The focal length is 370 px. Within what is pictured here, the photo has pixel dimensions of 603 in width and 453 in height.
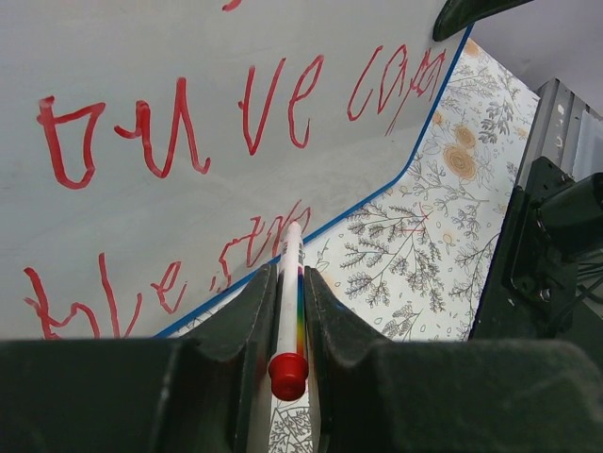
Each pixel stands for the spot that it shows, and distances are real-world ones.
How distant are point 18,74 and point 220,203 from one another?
3.35 inches

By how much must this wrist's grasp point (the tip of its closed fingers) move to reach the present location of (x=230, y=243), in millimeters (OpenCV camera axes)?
(-30, -12, 30)

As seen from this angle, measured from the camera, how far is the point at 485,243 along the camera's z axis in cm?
32.1

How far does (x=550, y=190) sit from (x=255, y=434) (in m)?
0.429

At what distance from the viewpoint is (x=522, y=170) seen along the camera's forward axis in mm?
396

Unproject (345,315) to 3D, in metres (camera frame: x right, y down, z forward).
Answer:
(0.013, 0.021, 0.092)

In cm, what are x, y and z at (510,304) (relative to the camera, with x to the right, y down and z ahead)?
(17.9, 6.1, 30.3)

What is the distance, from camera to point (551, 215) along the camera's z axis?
338mm

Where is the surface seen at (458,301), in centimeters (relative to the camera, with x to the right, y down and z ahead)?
(12.5, 5.5, 28.1)

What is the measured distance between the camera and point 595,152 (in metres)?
0.481

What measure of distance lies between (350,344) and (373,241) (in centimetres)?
20.9

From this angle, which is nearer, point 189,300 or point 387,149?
point 189,300

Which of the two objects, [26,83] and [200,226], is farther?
[200,226]

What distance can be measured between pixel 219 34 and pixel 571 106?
23.49 inches

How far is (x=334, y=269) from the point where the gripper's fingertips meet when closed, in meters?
0.106

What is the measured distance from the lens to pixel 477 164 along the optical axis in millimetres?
368

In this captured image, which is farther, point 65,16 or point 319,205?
point 319,205

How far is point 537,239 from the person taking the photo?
339 millimetres

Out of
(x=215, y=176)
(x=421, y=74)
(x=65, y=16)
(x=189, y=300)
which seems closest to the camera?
(x=65, y=16)

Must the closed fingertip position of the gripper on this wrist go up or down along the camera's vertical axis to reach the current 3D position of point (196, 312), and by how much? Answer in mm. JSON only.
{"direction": "down", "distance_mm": 27}

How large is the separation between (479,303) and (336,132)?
19.3 centimetres

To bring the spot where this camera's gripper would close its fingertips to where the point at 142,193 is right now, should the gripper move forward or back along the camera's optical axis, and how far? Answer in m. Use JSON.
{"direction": "back", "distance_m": 0.027}

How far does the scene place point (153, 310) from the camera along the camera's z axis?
6.63 inches

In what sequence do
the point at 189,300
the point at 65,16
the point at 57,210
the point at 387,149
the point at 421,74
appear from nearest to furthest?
the point at 65,16, the point at 57,210, the point at 189,300, the point at 421,74, the point at 387,149

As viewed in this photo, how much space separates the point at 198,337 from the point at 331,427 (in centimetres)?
3.1

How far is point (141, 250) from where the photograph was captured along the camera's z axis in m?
0.139

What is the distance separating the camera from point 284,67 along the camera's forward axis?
133mm
